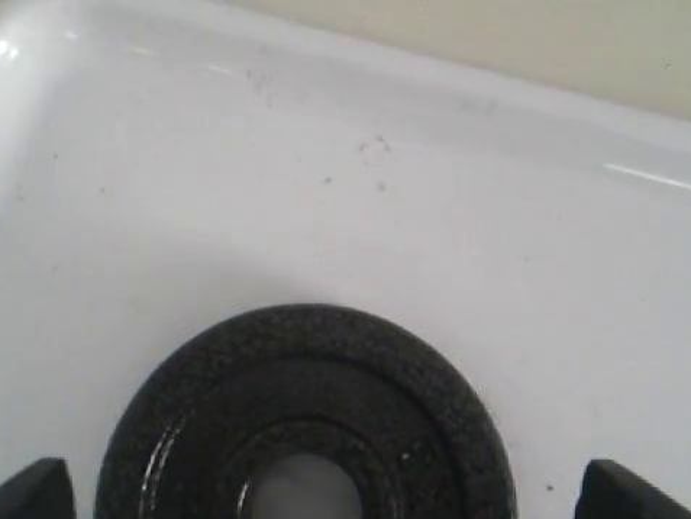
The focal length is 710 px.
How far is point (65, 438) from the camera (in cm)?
17.1
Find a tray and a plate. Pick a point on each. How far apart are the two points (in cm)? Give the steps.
Tray: at (309, 190), depth: about 17.9 cm
Plate: at (445, 479), depth: about 14.8 cm
Gap in the image plane: about 7.1 cm
Depth gap = 17.9 - 14.8 = 3.1 cm
Total distance = sqrt(gap in the image plane^2 + depth gap^2) = sqrt(7.1^2 + 3.1^2) = 7.7 cm
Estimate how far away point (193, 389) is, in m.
0.158
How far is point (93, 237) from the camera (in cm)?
17.8
